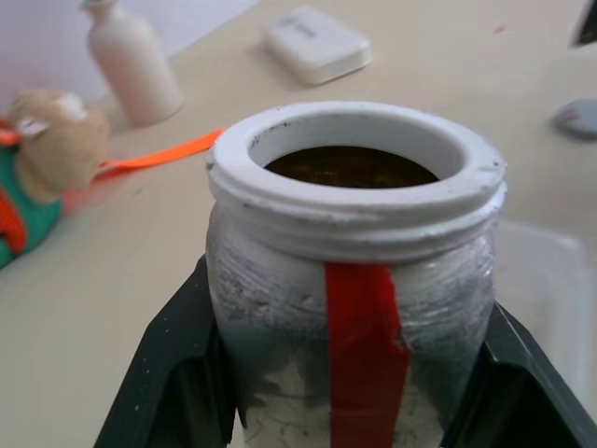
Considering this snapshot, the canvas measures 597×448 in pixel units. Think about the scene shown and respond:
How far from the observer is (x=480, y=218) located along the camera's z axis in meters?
0.054

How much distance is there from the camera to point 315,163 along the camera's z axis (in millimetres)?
72

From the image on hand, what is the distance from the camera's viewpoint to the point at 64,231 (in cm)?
35.9

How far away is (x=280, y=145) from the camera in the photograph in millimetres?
67

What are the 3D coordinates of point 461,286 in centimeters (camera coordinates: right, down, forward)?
(2.5, 0.9, 5.5)

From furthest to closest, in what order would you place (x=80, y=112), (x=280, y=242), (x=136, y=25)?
1. (x=136, y=25)
2. (x=80, y=112)
3. (x=280, y=242)

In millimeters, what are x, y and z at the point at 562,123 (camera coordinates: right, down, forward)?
(221, -84, 303)

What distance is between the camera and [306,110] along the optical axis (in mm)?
66

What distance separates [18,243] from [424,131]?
15.26 inches

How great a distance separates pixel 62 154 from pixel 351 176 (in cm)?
32.6

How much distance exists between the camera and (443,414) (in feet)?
0.202

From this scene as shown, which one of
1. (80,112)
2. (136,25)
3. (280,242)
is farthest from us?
(136,25)

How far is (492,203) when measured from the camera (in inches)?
2.17

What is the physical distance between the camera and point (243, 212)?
0.175 feet

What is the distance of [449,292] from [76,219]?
1.299 ft

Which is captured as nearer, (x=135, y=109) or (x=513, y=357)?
(x=513, y=357)

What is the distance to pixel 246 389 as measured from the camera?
0.063m

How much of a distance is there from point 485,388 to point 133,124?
0.528 m

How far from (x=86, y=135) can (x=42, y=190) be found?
0.219 ft

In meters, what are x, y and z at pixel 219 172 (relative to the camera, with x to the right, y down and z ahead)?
(-0.012, -0.008, 0.057)

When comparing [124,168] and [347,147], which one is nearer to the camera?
[347,147]

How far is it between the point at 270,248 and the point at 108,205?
372 mm
